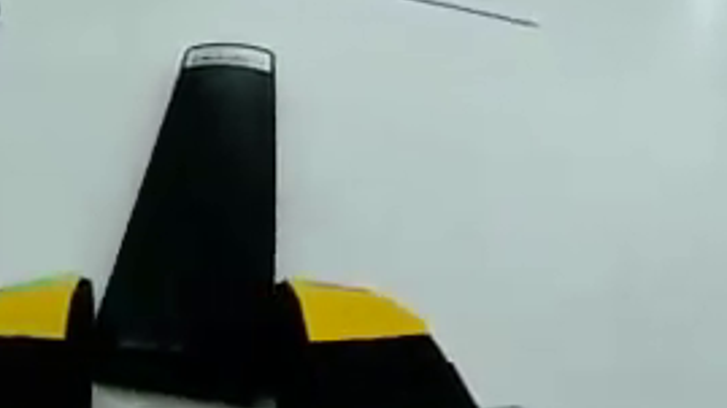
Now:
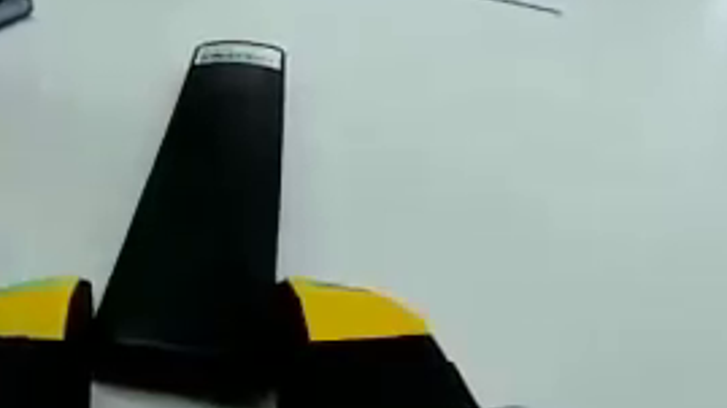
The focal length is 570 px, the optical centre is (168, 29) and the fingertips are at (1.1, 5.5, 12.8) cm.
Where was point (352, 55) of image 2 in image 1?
[334, 63]
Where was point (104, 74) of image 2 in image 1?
[80, 78]
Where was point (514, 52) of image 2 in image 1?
[497, 63]
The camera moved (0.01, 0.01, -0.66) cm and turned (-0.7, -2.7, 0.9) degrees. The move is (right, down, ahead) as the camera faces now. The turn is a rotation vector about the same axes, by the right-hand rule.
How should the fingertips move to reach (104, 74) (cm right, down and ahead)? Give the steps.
Match in image 1: (80, 78)
Lens distortion: small
With the camera's turn undone = (80, 78) rotated by (0.7, 2.7, -0.9) degrees = (108, 72)
Parallax in x = 108 − 104 = 4 px, too small to triangulate
Estimated depth ≈ 24.1 cm
Right of the camera = (x − centre x) × depth / focal length = (104 − 168) × 24.1 / 570 = -2.7 cm
Down from the camera = (y − centre y) × depth / focal length = (74 − 29) × 24.1 / 570 = 1.9 cm
Offset = (right, down, depth) − fingertips = (-2.7, 1.9, 24.1) − (1.1, 5.5, 12.8) = (-3.8, -3.6, 11.3) cm
Between the fingers? no
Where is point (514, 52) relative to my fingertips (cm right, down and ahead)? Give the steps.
Match in image 1: (497, 63)
Lens distortion: too large to triangulate
Estimated depth ≈ 24.9 cm
Right of the camera ≈ 17.4 cm
Down from the camera ≈ 1.2 cm
Offset = (right, down, depth) − fingertips = (17.4, 1.2, 24.9) − (1.1, 5.5, 12.8) = (16.3, -4.3, 12.1) cm
Between the fingers? no
